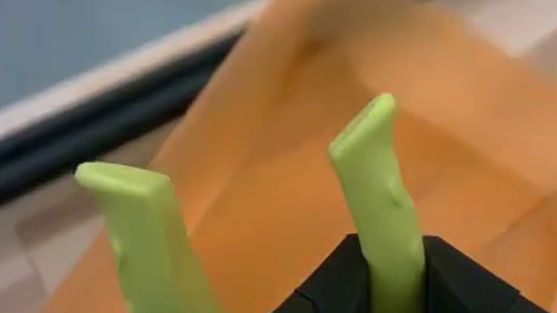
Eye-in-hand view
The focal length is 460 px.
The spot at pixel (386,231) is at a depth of 0.097 m.
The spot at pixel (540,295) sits 0.216 m from the camera.
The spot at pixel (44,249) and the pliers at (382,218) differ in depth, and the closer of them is the pliers at (382,218).
